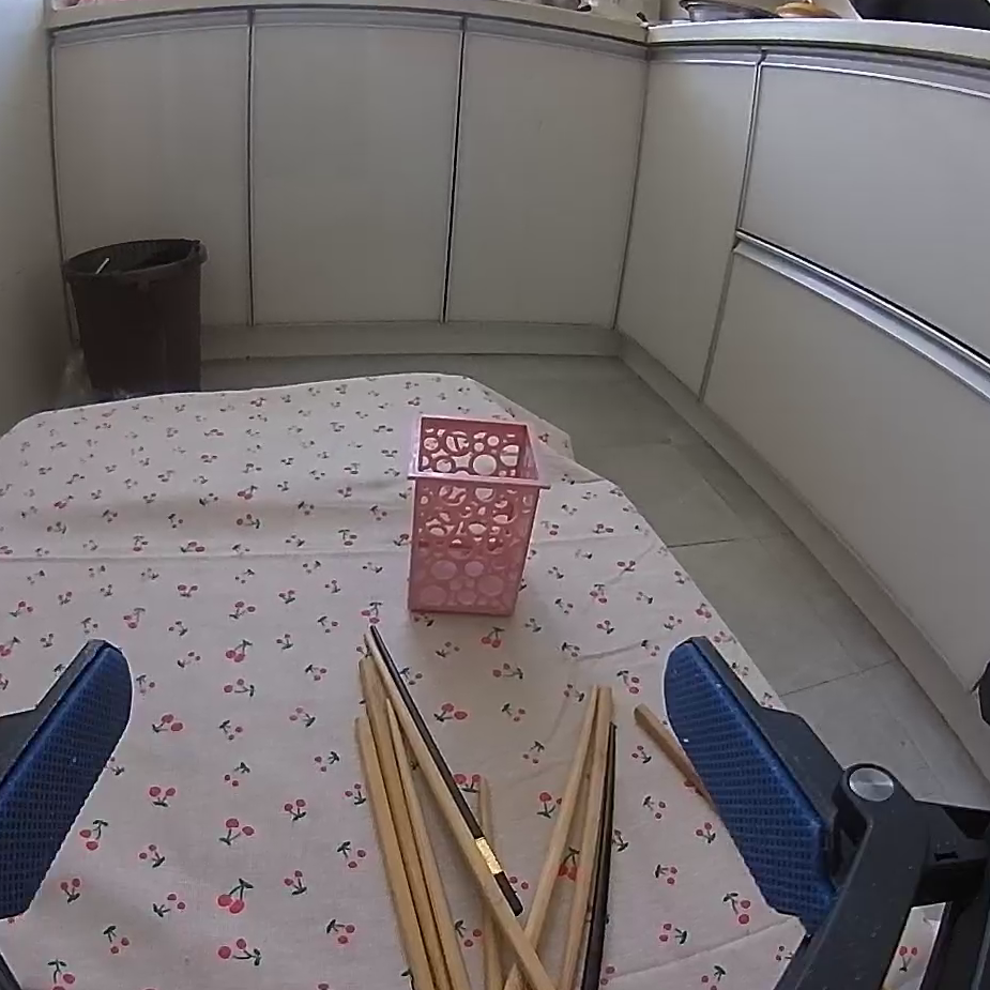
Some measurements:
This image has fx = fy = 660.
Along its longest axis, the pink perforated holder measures 0.121 m.
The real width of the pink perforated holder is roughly 0.068 m.
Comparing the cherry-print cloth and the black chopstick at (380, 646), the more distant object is the black chopstick.
